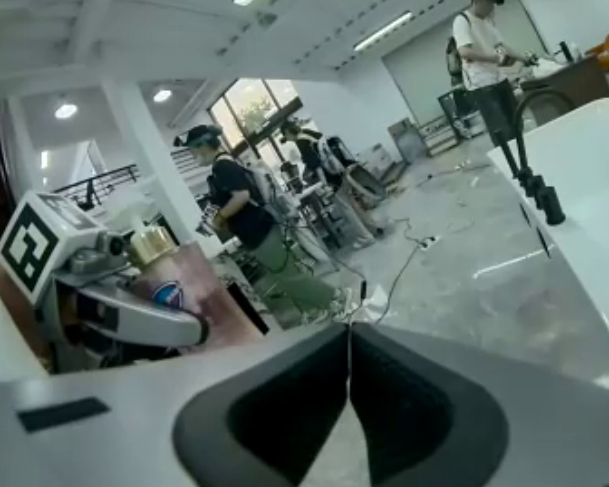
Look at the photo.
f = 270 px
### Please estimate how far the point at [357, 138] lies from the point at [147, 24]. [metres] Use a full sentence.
As the crow flies, the point at [357, 138] to the point at [147, 24] is 3.52 metres.

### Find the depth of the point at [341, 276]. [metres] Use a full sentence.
The distance from the camera to the point at [341, 276] is 2.48 metres.

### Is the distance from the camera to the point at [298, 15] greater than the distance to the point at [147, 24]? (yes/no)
yes

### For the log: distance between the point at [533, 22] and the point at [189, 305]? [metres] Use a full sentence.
From the point at [533, 22] to the point at [189, 305] it is 6.12 metres.

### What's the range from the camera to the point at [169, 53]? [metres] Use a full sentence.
The estimated depth of the point at [169, 53] from the camera is 2.52 metres.

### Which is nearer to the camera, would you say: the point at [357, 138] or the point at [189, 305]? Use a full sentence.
The nearer to the camera, of the point at [357, 138] and the point at [189, 305], is the point at [189, 305].

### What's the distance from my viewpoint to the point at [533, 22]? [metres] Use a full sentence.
Along the camera's viewing axis, the point at [533, 22] is 2.75 metres out.

